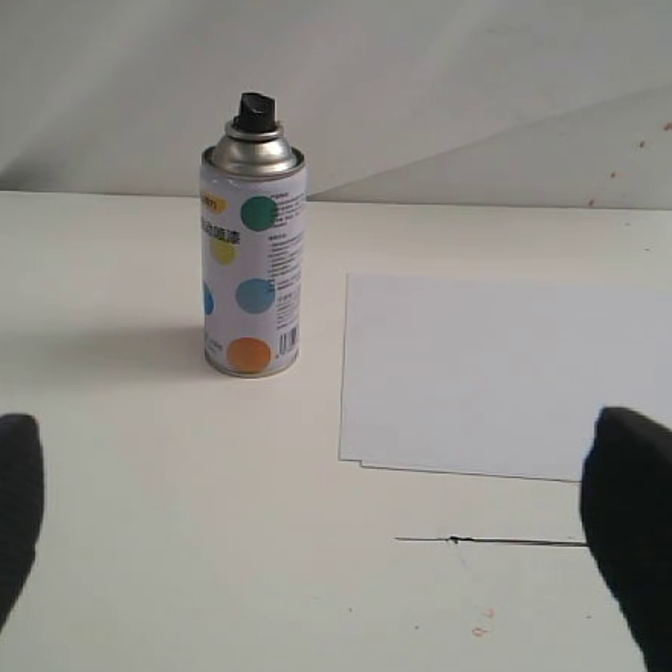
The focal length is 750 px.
required jaw opening for the spray can (inches): 2.3
the spray can observed depth (inches): 15.8
the spray can at (254, 174) to the paper at (481, 379) dist (inches): 7.6
closer: the paper or the black nozzle: black nozzle
the spray can len (inches): 6.6
